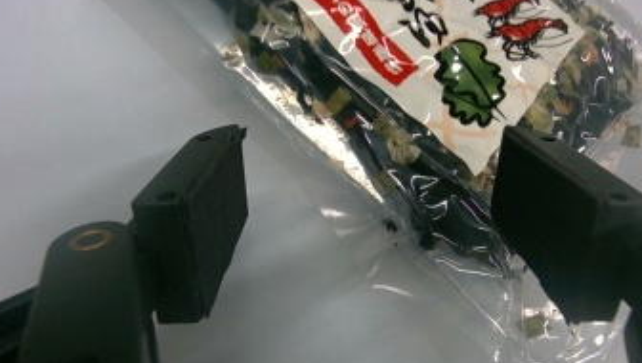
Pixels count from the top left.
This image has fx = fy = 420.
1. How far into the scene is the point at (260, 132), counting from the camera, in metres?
around 0.119 m
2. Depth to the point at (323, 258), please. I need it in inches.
around 4.4 in
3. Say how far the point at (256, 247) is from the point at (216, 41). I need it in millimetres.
around 58 mm
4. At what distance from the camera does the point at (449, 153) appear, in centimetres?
around 11.6 cm
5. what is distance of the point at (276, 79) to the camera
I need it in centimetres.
around 11.4 cm
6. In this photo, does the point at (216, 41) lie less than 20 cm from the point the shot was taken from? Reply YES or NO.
YES
